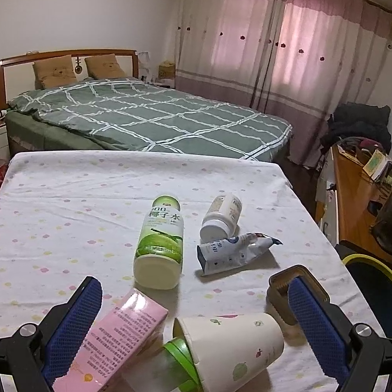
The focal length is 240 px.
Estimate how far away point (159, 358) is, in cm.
15.8
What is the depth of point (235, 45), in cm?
256.2
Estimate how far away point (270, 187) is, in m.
0.498
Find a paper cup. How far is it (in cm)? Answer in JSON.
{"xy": [233, 349], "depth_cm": 16.9}
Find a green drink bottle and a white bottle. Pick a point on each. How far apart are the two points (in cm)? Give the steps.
Green drink bottle: pixel (161, 235), depth ≈ 25.6 cm
White bottle: pixel (222, 216), depth ≈ 32.3 cm
Gap in the image plane ≈ 7.6 cm
Depth gap = 32.3 − 25.6 = 6.7 cm
Straight-line distance = √(gap in the image plane² + depth gap²) = √(7.6² + 6.7²) = 10.1 cm
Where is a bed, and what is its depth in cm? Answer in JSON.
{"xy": [147, 119], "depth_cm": 141.8}
